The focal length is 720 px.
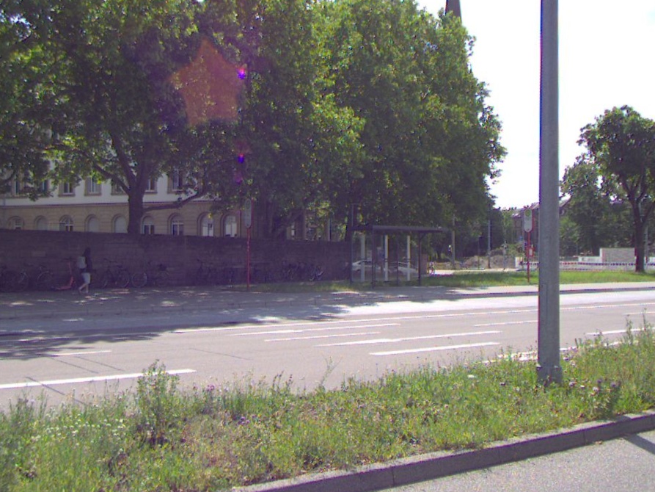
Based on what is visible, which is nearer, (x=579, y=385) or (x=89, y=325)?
(x=579, y=385)

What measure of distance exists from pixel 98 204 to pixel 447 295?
150 ft

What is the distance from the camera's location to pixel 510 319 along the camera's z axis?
17454 millimetres

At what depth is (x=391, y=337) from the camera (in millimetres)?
13414

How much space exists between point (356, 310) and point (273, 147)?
9.46 meters

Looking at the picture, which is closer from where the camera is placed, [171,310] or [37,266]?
[171,310]

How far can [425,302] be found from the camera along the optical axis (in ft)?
79.8

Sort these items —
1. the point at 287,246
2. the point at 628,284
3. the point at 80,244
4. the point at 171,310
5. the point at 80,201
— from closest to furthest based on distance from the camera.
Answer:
the point at 171,310
the point at 80,244
the point at 628,284
the point at 287,246
the point at 80,201

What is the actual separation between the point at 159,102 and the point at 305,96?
1035cm

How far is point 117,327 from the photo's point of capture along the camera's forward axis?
15.8 meters

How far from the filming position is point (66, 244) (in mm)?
27180

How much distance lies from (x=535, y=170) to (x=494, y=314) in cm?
1191

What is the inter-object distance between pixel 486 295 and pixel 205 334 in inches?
643

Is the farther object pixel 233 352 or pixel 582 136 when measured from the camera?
pixel 582 136

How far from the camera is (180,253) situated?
32476mm

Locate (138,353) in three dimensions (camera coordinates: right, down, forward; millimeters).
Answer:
(-2935, 1599, 10925)

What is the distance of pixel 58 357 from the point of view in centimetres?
1064

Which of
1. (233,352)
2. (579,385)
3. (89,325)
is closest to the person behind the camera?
(579,385)

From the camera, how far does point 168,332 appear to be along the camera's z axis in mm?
14606

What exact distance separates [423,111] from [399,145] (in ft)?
11.4

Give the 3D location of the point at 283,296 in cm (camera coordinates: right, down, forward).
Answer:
(-153, 160, 2398)

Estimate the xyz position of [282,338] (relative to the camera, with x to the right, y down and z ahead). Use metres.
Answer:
(-0.86, 1.62, 13.16)

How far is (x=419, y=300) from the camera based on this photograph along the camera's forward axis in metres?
25.2
